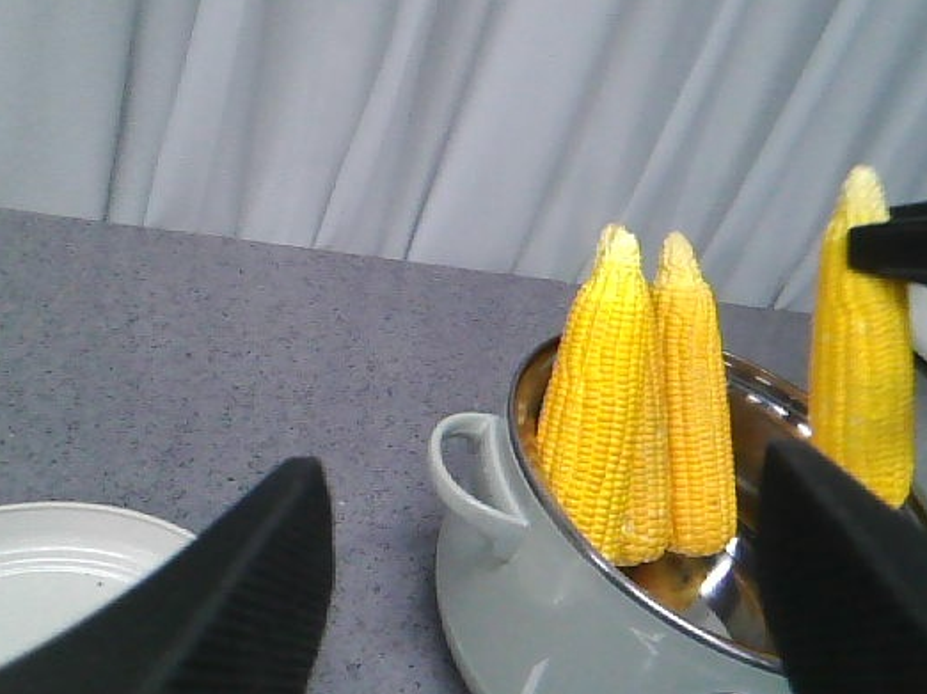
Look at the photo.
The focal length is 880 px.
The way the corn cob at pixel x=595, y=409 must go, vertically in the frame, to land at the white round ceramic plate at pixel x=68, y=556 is down.
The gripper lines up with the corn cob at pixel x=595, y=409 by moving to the right.
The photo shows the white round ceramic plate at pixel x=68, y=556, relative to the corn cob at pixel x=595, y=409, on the left.
